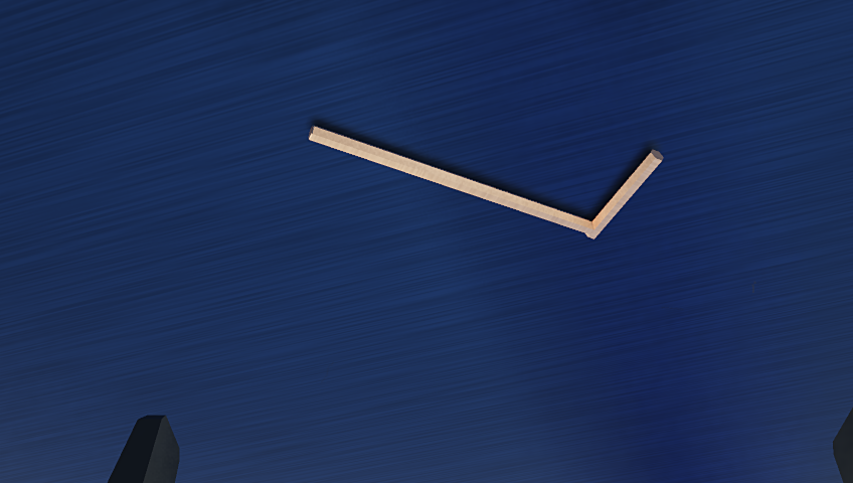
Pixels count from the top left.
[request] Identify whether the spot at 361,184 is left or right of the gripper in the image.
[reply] left
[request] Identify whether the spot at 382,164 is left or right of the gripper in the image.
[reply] left
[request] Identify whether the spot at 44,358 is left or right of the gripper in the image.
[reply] left
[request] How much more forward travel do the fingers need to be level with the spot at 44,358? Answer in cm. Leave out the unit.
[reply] 6.1
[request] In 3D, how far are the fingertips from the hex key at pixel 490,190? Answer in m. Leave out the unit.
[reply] 0.062
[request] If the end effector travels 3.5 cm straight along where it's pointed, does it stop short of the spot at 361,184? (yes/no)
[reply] yes
